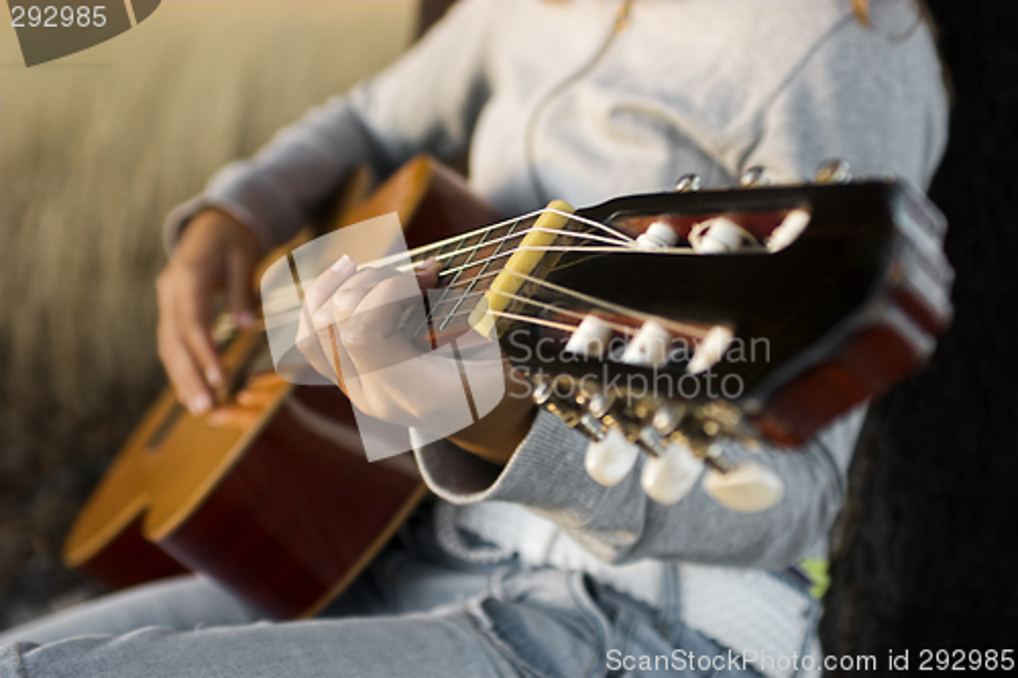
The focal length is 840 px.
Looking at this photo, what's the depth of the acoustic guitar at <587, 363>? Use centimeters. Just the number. 58.1
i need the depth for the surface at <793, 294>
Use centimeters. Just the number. 54.0
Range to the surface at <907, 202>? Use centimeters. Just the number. 49.1
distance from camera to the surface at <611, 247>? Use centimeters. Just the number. 62.6
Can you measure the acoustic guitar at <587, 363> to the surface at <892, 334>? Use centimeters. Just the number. 19.7
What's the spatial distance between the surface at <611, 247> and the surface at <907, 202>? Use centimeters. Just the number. 20.7
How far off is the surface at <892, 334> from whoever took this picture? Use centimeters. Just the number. 47.0
